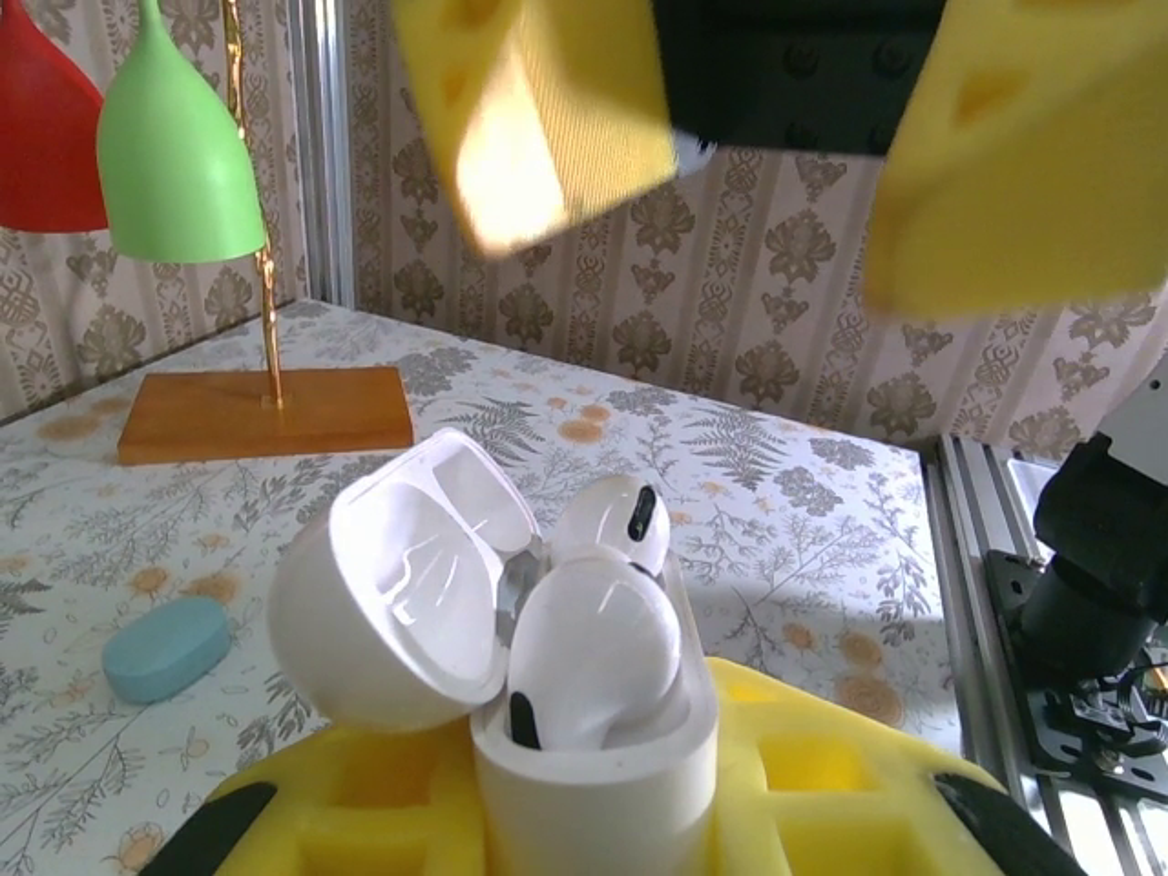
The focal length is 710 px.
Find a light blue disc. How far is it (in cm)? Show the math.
Location: (165, 648)
Edges: (147, 614), (191, 685)
Size in the image = sqrt((191 - 147)^2 + (685 - 614)^2) = 84 px
Actual size ≈ 4.5 cm
Distance = focal length * actual size / size in the image = 710 * 4.5 / 84 = 38.0 cm
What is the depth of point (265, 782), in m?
0.063
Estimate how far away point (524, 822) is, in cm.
5.4
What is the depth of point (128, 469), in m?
0.517
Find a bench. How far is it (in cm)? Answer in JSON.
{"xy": [769, 530], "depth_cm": 55.1}
